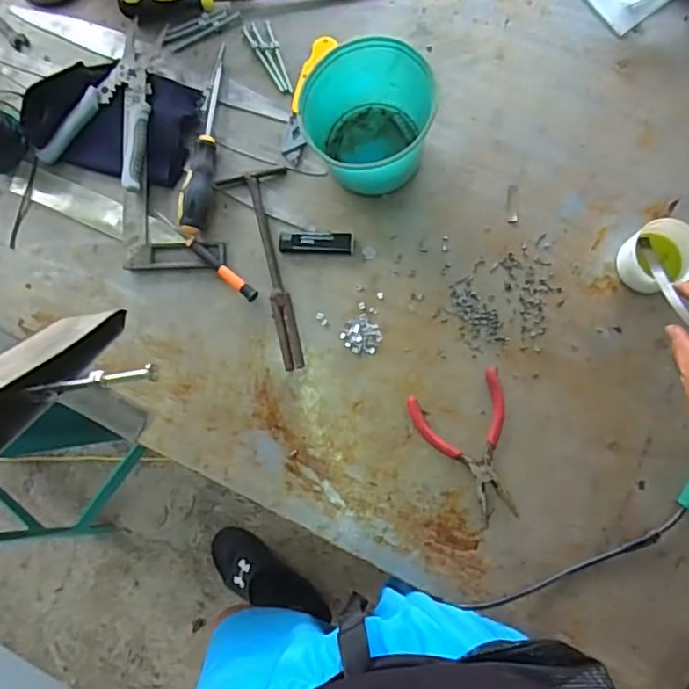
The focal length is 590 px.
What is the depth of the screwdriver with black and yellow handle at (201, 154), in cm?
64.8
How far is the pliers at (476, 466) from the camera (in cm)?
60.8
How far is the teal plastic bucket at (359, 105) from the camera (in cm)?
60.5
